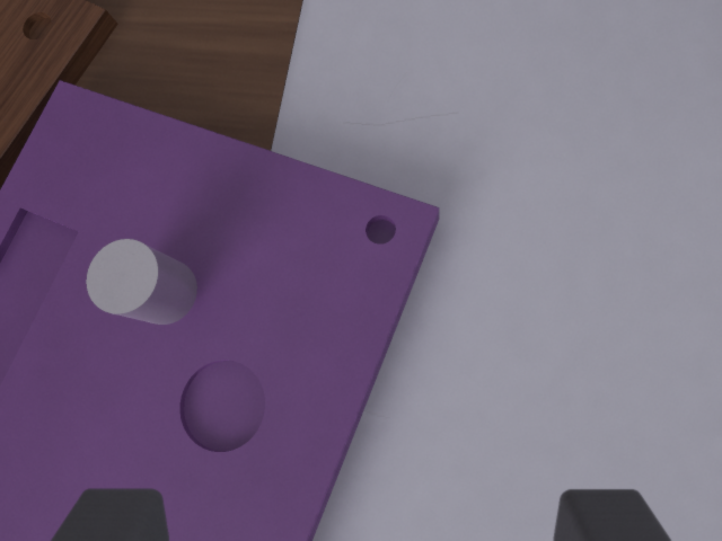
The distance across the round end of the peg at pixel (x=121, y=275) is 2.8 cm.
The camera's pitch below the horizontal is 75 deg.
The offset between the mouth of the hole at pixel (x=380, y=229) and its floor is 0.6 cm.
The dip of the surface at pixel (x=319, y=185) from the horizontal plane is 0 deg.
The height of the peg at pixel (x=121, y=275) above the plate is 3.3 cm.
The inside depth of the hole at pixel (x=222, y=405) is 0.4 cm.
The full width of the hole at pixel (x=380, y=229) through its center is 1.3 cm.
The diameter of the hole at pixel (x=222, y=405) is 3.6 cm.
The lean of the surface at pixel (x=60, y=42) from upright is 90 deg.
